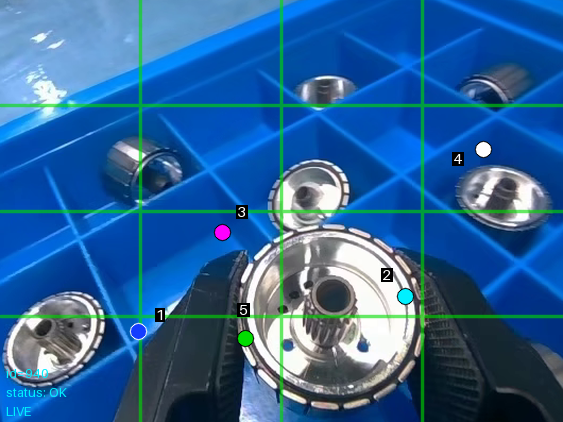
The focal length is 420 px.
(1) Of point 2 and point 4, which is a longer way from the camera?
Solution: point 4
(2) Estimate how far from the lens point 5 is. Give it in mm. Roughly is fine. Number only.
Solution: 78
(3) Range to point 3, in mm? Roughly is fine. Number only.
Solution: 182
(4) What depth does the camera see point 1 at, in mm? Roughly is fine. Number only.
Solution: 149
